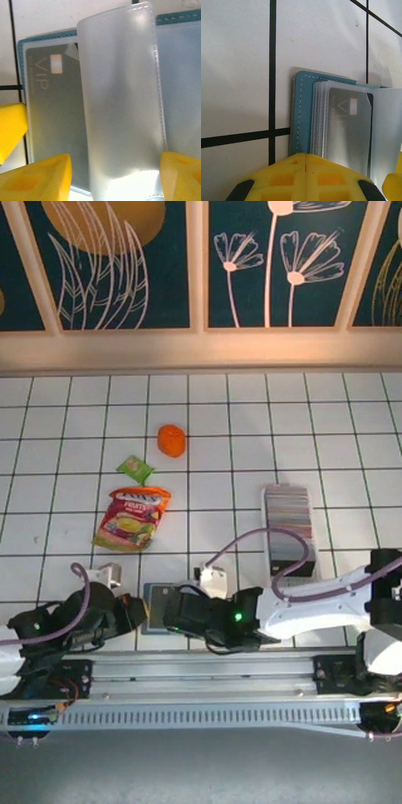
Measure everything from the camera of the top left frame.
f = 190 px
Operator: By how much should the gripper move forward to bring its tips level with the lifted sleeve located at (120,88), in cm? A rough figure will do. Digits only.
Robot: 1
